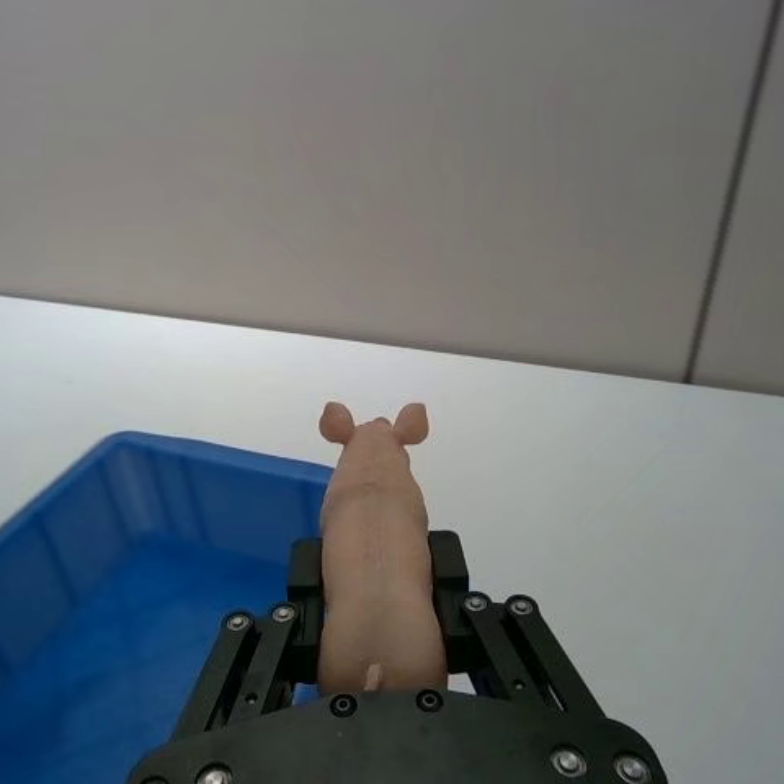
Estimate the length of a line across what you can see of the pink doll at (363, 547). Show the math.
Physical size ≈ 2.5 cm
Endpoints: (324, 547), (427, 547)
Size in pixels = 427 − 324 = 103 px
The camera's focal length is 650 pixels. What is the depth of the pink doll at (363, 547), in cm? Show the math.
Distance = focal length × physical size ÷ size in pixels = 650 × 2.5 ÷ 103 = 15.8 cm
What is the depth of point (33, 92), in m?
0.60
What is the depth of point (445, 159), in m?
0.49
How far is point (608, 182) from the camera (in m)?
0.46
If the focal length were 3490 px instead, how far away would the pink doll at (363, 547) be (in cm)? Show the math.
Distance = focal length × physical size ÷ size in pixels = 3490 × 2.5 ÷ 103 = 84.7 cm
